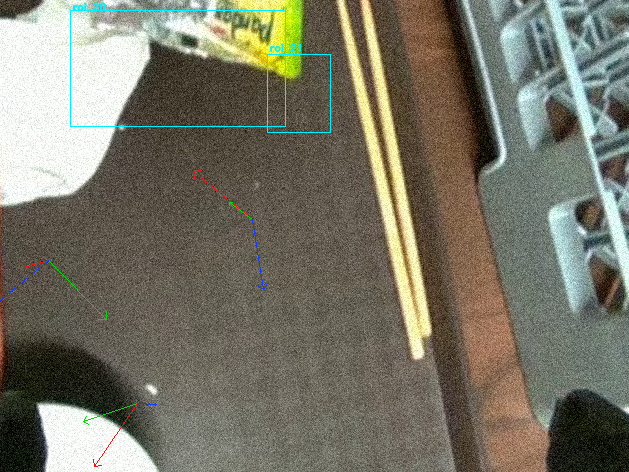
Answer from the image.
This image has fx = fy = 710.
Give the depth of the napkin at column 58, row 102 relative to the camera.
36.8 cm
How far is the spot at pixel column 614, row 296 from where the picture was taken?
37.8 cm
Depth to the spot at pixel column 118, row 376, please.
37.0 cm
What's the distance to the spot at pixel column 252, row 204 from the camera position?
40.6 cm
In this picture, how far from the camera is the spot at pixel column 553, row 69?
39.0 cm
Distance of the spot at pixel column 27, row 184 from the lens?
36.2 cm
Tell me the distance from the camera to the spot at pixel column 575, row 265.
40.0 cm
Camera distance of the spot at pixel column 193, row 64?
40.7 cm
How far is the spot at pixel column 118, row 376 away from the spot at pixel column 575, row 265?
25.4 cm
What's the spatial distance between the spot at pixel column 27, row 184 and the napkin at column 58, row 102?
4.7 cm
